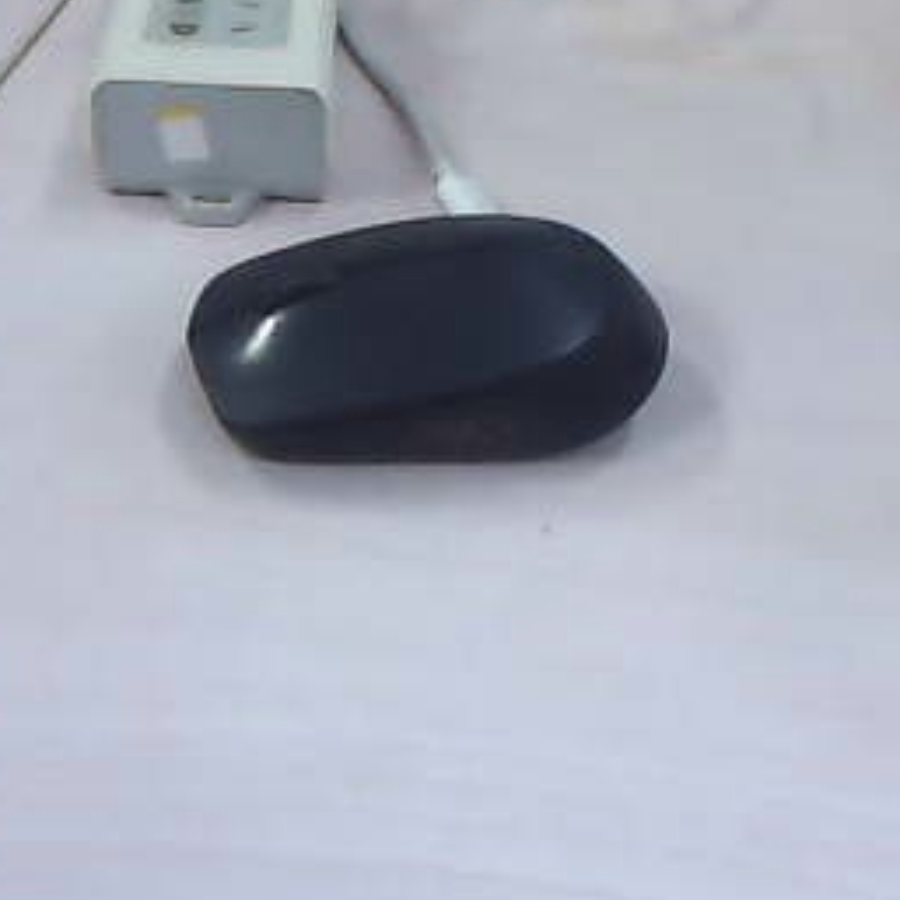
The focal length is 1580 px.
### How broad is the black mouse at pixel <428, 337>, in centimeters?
5.0

